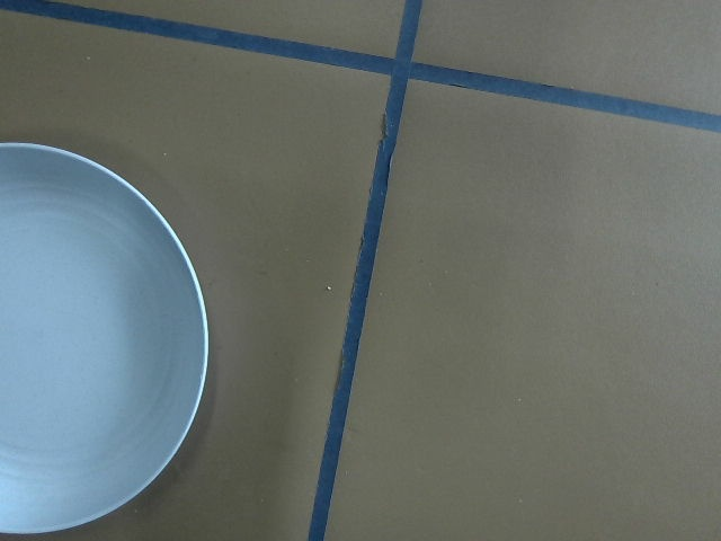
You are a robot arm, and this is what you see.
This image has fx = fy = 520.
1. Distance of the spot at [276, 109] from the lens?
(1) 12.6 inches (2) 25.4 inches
1
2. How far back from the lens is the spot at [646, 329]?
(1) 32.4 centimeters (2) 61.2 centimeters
1
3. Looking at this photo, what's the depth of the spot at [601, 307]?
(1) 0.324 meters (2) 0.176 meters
1
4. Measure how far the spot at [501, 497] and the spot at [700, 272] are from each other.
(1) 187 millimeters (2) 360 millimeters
1
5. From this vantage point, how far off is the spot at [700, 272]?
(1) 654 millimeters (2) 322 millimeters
2
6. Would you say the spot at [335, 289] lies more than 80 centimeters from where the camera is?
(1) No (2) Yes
1
